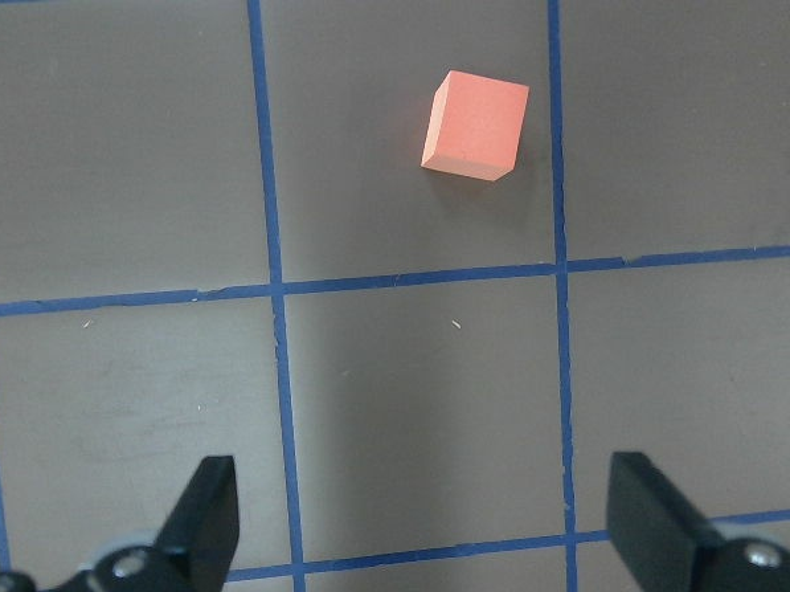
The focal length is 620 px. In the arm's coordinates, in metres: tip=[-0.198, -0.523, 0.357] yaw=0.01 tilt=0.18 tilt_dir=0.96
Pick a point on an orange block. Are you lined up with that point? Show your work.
Orange block: at (477, 111)
Spot straight below the gripper: (356, 336)
Gap right in the picture ≈ 0.086 m
Gap up in the picture ≈ 0.167 m
Picture right, in the arm's axes = (cos(yaw), sin(yaw)) = (cos(0.01), sin(0.01)) = (1.000, 0.010)
Picture up, in the arm's axes = (-sin(yaw), cos(yaw)) = (-0.010, 1.000)
Move = gap right × picture right + gap up × picture up = 0.086 × (1.000, 0.010) + 0.167 × (-0.010, 1.000) = (0.084, 0.168) m
Target = tip + move = (-0.198, -0.523) + (0.084, 0.168) = (-0.114, -0.355) m
Distance to move = √(0.084² + 0.168²) = 0.188 m
Lined up (within 0.02 m)? 0.188 ≥ 0.02, so no
